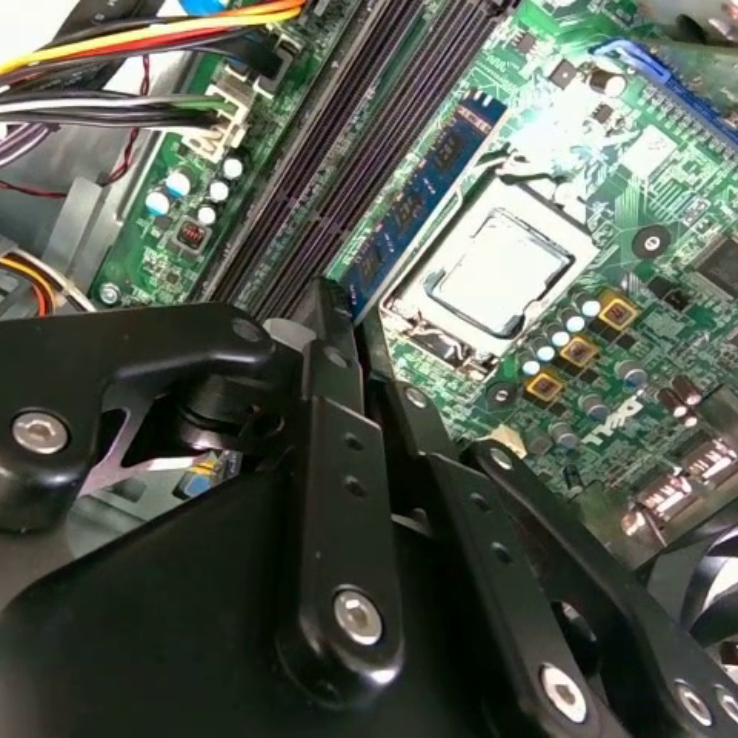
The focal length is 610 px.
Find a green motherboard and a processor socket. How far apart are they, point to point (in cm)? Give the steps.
Green motherboard: pixel (681, 219), depth ~ 20.0 cm
Processor socket: pixel (511, 252), depth ~ 20.4 cm
Difference across the image ~ 5.7 cm
Depth difference = 20.4 - 20.0 = 0.4 cm
Distance = sqrt(difference across the image**2 + depth difference**2) = sqrt(5.7**2 + 0.4**2) = 5.7 cm
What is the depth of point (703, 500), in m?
0.250
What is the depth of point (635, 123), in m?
0.185
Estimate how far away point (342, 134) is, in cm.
19.1
